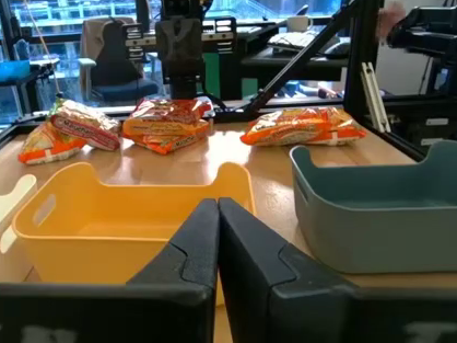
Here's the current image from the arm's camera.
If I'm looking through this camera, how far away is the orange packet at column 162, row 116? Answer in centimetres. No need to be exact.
62
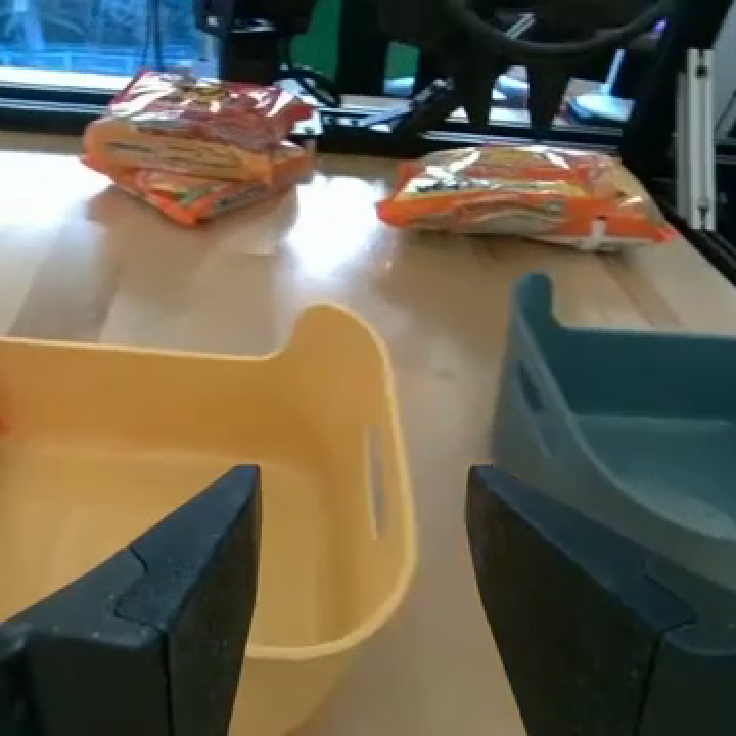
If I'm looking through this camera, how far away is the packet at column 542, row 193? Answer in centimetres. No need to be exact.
43
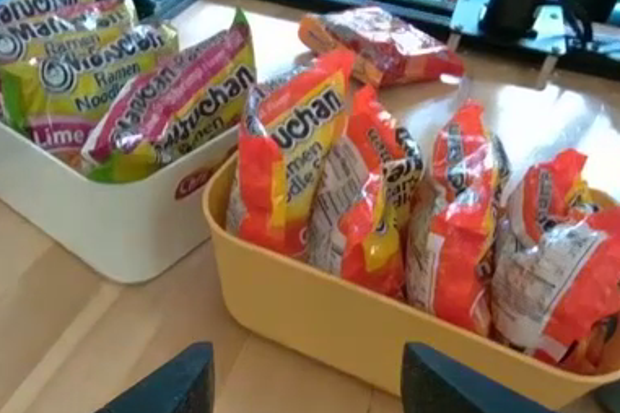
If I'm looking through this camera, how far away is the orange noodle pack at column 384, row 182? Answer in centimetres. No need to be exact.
24
